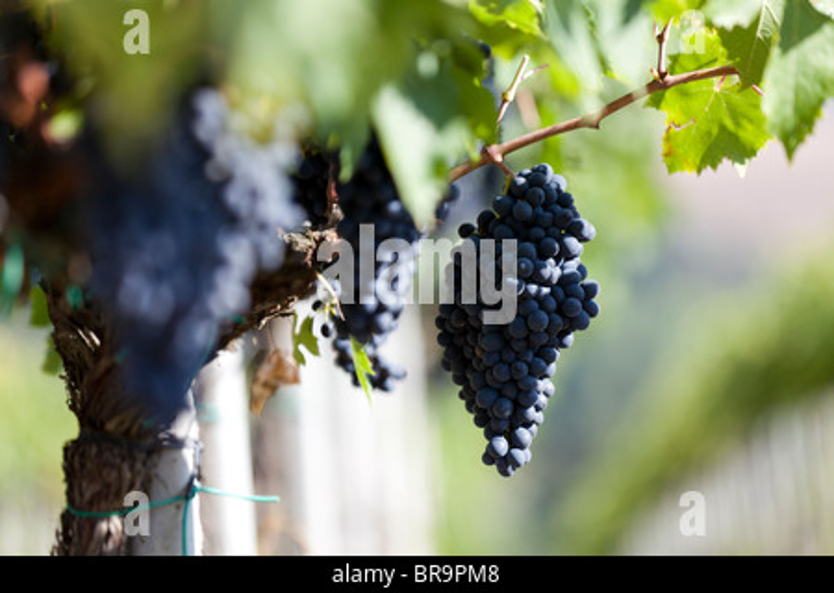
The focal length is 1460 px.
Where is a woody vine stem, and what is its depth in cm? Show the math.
Location: (593, 117)
Edge pixels: (449, 176), (727, 65)
Apparent size = sqrt((727 - 449)**2 + (176 - 65)**2) = 299 px
Real size ~ 17.2 cm
Distance from the camera = focal length * real size / apparent size = 1460 * 17.2 / 299 = 84.0 cm
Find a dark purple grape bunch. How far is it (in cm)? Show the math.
Location: (540, 314)
Edge pixels: (492, 462), (547, 165)
Apparent size = sqrt((547 - 492)**2 + (462 - 165)**2) = 302 px
Real size ~ 17.4 cm
Distance from the camera = focal length * real size / apparent size = 1460 * 17.4 / 302 = 84.1 cm
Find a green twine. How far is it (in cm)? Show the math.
Location: (171, 501)
Edge pixels: (71, 514), (278, 497)
Apparent size = sqrt((278 - 71)**2 + (514 - 497)**2) = 208 px
Real size ~ 12.3 cm
Distance from the camera = focal length * real size / apparent size = 1460 * 12.3 / 208 = 86.3 cm
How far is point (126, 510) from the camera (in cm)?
83.2
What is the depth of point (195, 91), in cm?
63.1
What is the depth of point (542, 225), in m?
0.839
